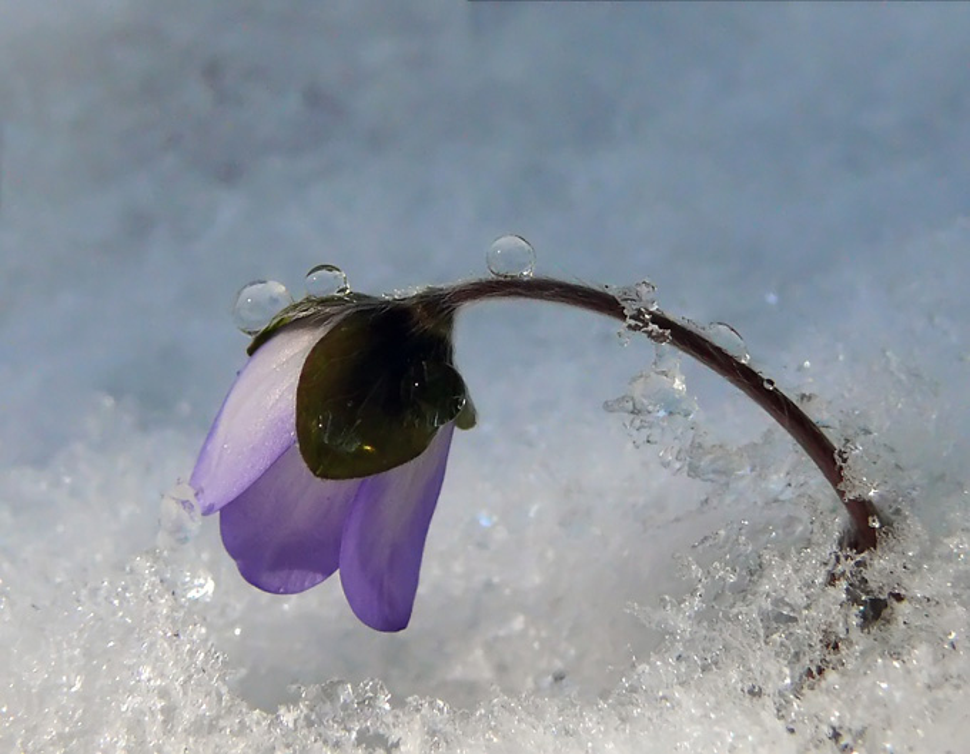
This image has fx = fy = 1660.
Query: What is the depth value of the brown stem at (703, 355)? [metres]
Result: 0.082
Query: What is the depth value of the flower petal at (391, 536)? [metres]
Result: 0.075
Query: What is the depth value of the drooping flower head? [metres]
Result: 0.074
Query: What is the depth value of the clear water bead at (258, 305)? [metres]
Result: 0.080
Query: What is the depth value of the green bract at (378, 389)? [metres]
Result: 0.075
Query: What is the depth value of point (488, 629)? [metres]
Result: 0.099
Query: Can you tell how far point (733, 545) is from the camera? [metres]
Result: 0.091
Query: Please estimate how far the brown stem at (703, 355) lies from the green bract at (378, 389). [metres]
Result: 0.017
